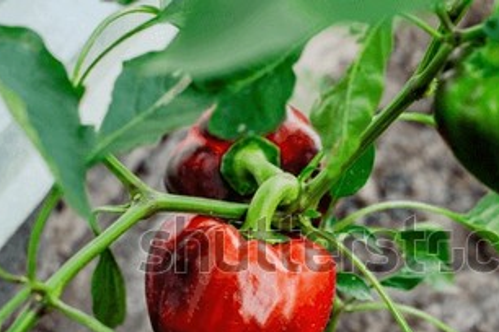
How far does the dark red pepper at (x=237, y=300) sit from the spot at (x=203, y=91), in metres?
0.126
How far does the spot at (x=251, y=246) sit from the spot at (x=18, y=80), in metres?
0.143
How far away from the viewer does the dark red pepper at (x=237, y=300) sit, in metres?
0.691
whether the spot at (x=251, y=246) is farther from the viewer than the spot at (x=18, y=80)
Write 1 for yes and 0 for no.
1
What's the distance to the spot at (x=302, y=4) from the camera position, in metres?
0.526
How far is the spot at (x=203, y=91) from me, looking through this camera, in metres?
0.592
